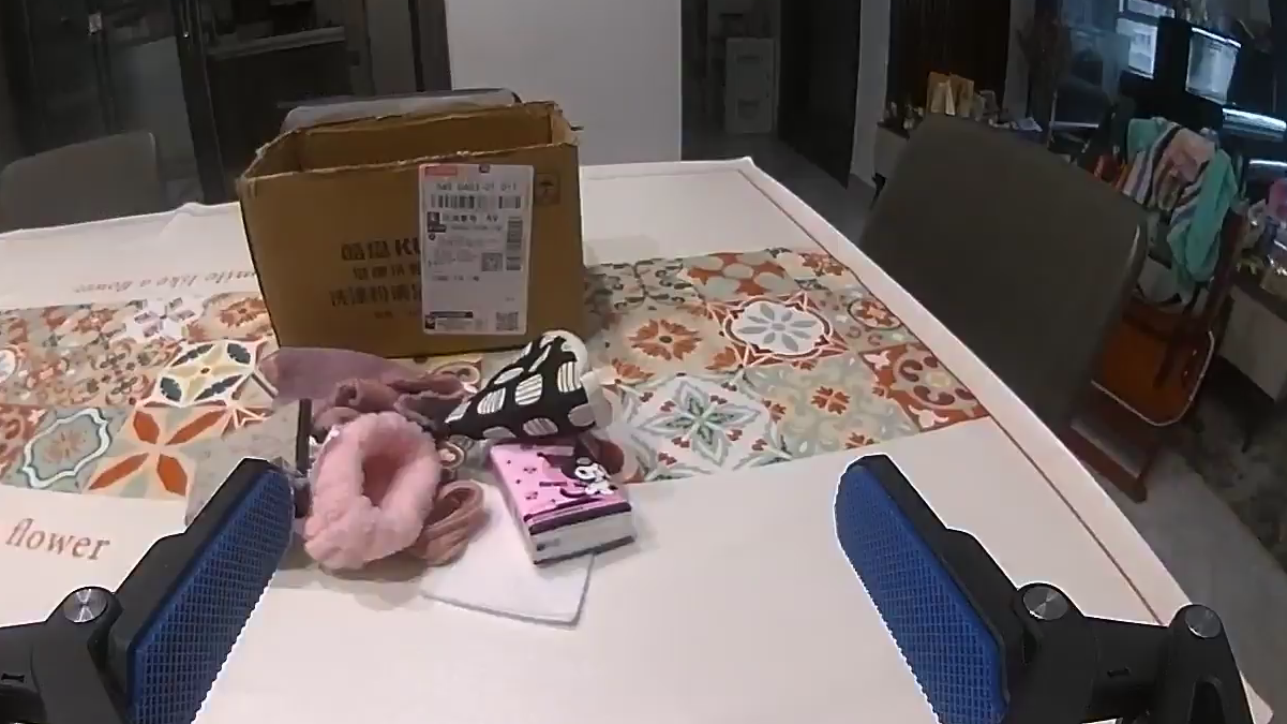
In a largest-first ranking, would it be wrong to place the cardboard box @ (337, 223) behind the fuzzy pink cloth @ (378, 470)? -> yes
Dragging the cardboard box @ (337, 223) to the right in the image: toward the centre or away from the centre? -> toward the centre
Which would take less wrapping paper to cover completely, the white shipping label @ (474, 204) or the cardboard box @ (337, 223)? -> the white shipping label
